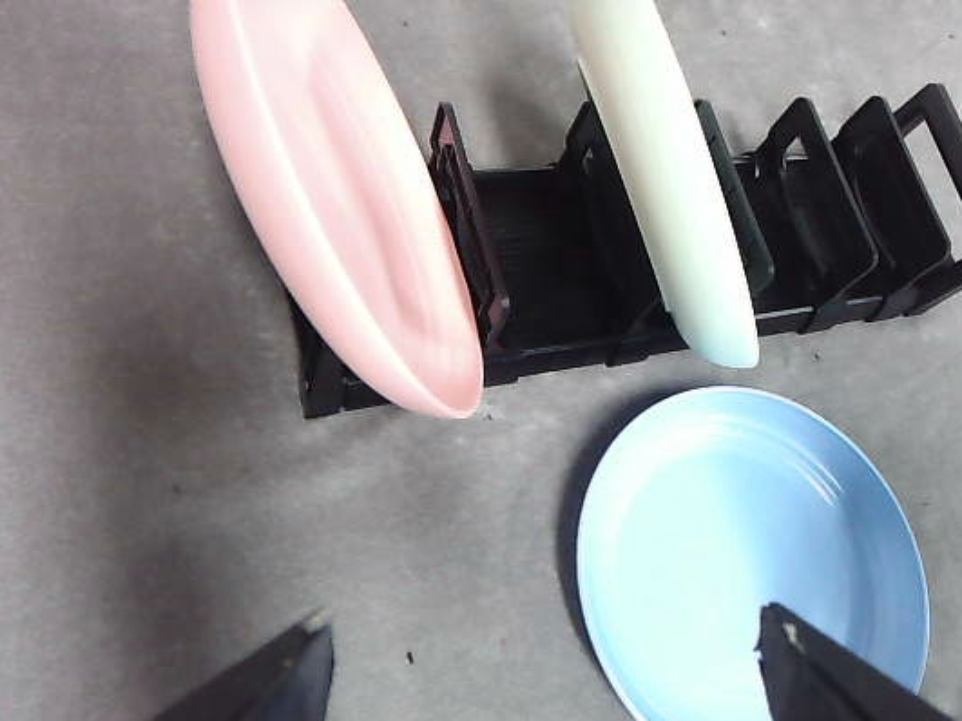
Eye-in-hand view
How far off is the green plate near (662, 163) from the hand's fingertips? [inches]

About 8.4 inches.

